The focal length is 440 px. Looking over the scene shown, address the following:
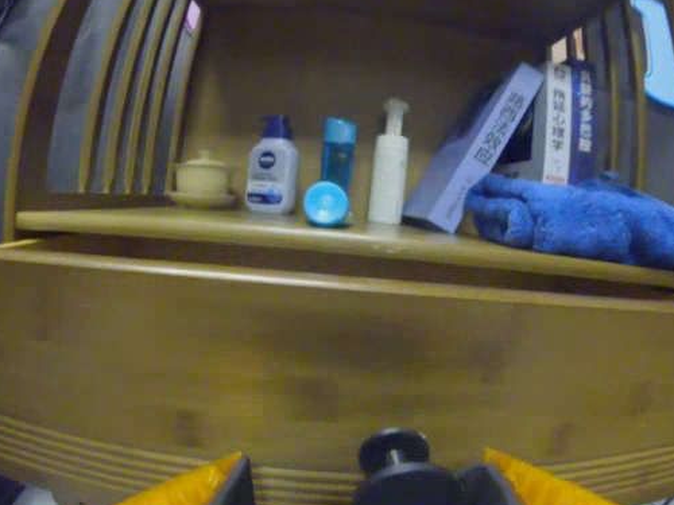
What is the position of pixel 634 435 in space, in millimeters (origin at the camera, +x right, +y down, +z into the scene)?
(139, 96, 155)

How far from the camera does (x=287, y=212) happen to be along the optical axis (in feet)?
1.76

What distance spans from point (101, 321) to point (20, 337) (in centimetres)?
4.6

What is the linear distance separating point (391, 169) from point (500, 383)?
442 millimetres

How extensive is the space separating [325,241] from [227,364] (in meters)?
0.14

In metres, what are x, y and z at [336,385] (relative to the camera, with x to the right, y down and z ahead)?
(-0.001, 0.053, 0.148)

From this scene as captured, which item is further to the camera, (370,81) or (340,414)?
(370,81)

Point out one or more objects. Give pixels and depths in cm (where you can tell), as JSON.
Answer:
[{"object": "small cup", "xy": [201, 178], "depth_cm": 50.9}, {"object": "folded blue towel", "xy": [587, 218], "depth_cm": 27.0}, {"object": "countertop", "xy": [131, 225], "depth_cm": 26.9}, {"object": "round blue cap", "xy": [326, 204], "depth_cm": 30.2}, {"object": "drawer", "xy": [333, 364], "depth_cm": 14.7}, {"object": "round knob", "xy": [403, 485]}]

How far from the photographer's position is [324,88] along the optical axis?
1.973 ft

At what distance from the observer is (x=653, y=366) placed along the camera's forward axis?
0.496 ft

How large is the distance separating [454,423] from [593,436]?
71mm

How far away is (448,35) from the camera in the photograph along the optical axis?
1.950 feet

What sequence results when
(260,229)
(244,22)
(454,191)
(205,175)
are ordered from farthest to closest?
(244,22), (205,175), (454,191), (260,229)

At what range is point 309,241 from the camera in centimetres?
26.8

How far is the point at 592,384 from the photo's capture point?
0.494 feet

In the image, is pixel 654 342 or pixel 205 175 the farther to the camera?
pixel 205 175

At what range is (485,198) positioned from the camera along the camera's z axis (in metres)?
0.40

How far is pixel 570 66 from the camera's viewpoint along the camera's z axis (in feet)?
1.43
